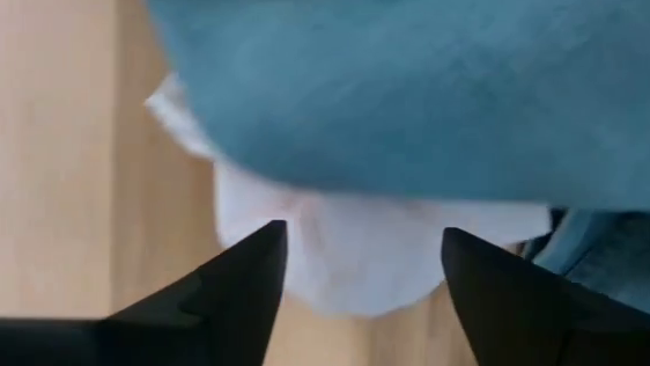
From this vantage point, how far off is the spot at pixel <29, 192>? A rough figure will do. About 6 inches from the camera.
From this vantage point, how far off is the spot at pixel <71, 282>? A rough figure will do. About 6 inches from the camera.
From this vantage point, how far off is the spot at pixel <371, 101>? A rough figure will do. About 4 inches from the camera.
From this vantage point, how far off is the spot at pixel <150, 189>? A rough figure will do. About 6 inches from the camera.
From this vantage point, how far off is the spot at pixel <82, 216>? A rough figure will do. About 6 inches from the camera.
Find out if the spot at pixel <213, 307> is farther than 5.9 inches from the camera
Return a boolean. False
